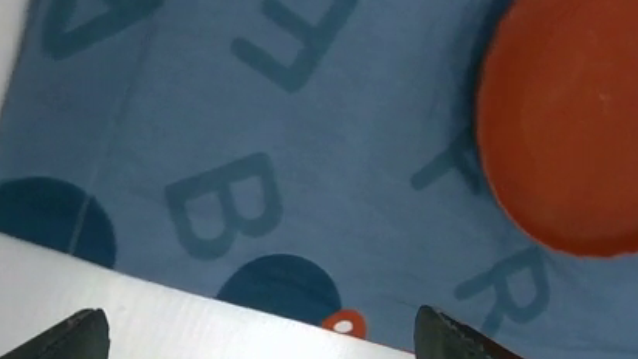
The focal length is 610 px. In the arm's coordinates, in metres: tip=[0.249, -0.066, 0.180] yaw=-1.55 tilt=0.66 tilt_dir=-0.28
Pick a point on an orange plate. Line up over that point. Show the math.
Orange plate: at (610, 113)
Spot straight below the gripper: (191, 206)
Gap right in the picture ~ 0.231 m
Gap up in the picture ~ 0.042 m
Picture right, in the arm's axes = (cos(yaw), sin(yaw)) = (cos(-1.55), sin(-1.55)) = (0.021, -1.000)
Picture up, in the arm's axes = (-sin(yaw), cos(yaw)) = (1.000, 0.021)
Move = gap right * picture right + gap up * picture up = 0.231 * (0.021, -1.000) + 0.042 * (1.000, 0.021) = (0.047, -0.230) m
Target = tip + move = (0.249, -0.066) + (0.047, -0.230) = (0.296, -0.296) m
Length of the move = sqrt(0.047**2 + (-0.230)**2) = 0.235 m
Lined up already (within 0.02 m)? 0.235 >= 0.02, so no
